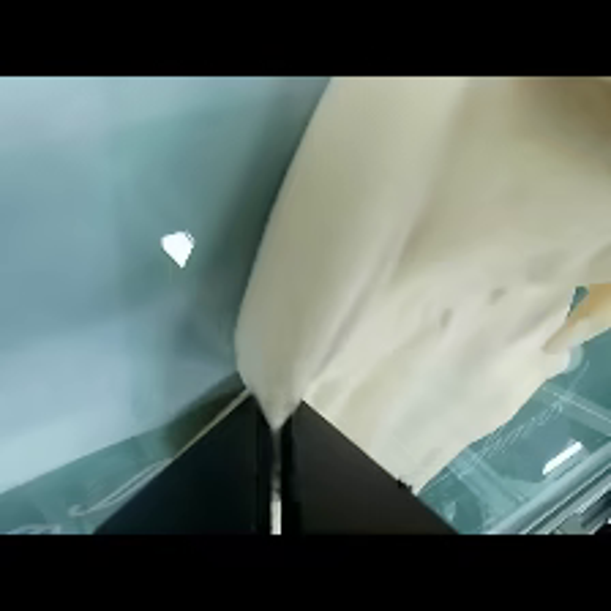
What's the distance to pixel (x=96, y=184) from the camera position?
10.8 cm
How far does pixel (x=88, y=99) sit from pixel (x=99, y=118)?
0.3 cm
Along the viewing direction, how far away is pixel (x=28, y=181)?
10.2 cm
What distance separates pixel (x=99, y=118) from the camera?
10.2 cm
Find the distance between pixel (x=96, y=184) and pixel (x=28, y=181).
1.1 cm
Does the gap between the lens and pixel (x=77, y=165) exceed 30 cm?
no
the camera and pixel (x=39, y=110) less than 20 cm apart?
yes
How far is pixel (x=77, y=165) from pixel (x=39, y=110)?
1.0 cm
